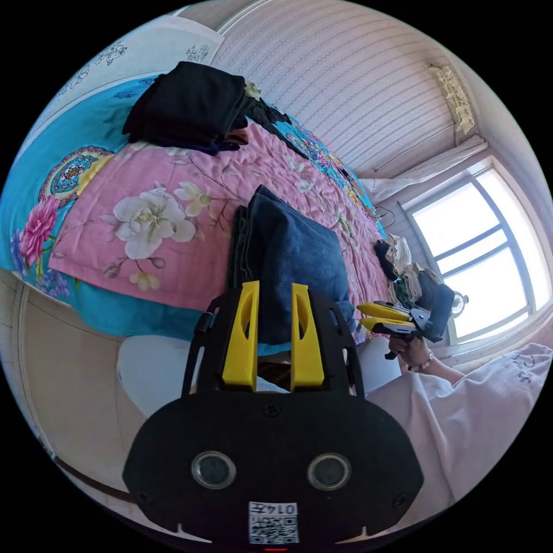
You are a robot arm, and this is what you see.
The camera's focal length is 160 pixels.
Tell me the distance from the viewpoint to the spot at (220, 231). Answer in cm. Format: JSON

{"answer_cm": 32.3}

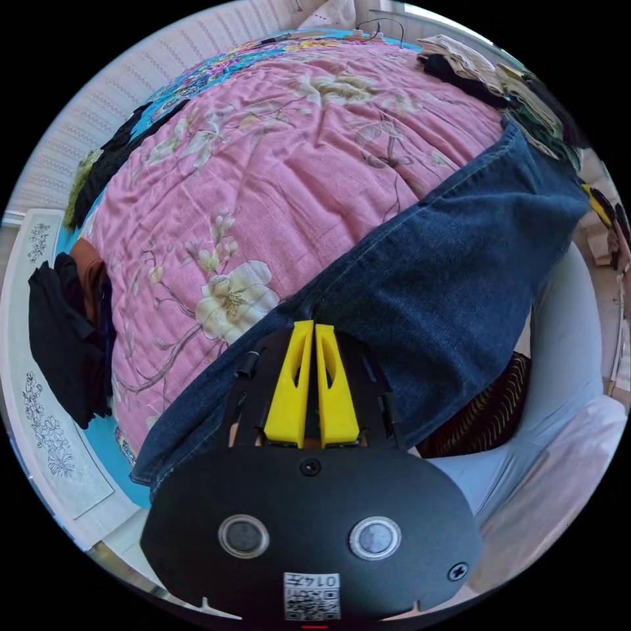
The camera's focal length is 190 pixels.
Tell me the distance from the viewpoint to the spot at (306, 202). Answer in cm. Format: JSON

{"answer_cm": 20.7}

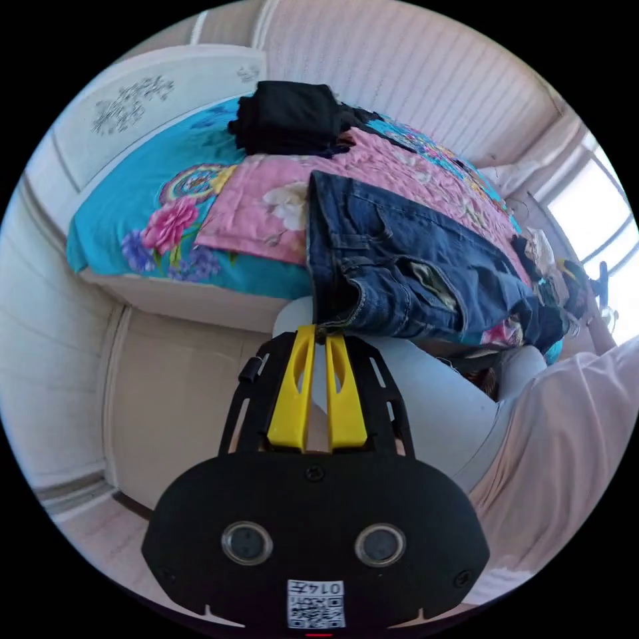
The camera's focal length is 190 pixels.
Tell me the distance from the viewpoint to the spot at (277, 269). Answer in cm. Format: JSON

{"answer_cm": 35.5}

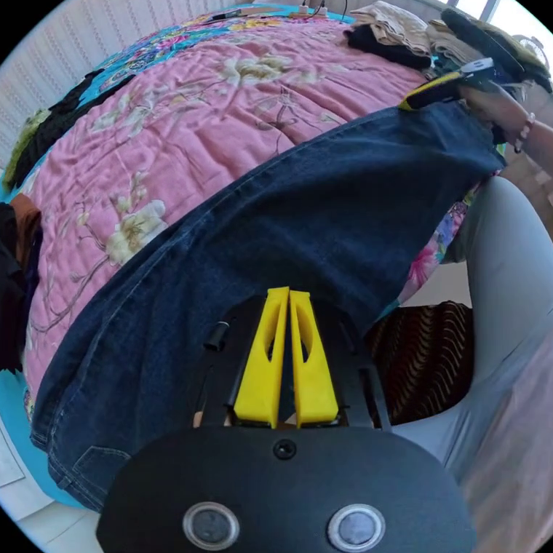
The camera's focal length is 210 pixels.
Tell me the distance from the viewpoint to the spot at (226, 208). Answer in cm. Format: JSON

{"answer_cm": 25.2}

